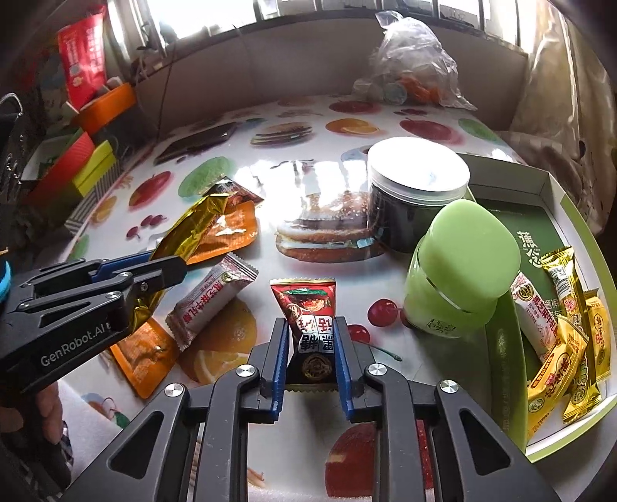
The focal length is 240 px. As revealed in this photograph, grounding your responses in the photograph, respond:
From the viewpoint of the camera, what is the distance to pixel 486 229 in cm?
8.5

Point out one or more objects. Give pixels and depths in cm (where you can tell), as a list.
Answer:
- pale green container (462, 266): 7.9 cm
- green-rimmed box (555, 216)
- small red-and-black candy packet (306, 304): 11.8 cm
- clear lid (417, 192)
- pink-and-white candy (212, 299): 14.3 cm

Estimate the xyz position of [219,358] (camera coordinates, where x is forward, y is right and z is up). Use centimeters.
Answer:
(13.6, -5.6, -6.1)

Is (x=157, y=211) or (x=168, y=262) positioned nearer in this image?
(x=168, y=262)

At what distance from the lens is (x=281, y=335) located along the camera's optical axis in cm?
10.3

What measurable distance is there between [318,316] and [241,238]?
0.11 meters

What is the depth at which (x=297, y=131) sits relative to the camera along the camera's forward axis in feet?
1.03

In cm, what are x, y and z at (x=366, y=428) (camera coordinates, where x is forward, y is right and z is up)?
(10.1, 3.1, -8.8)

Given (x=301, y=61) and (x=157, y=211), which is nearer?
(x=157, y=211)

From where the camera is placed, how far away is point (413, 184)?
11.7 cm

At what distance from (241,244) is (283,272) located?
0.04 metres

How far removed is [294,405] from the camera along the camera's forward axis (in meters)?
0.11

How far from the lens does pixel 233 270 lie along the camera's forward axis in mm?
155

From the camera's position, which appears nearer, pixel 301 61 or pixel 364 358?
pixel 364 358

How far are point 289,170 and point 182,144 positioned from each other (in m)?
0.29

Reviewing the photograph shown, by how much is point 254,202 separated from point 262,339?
133 millimetres

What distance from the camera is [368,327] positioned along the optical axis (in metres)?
0.14

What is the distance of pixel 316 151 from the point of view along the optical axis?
265mm
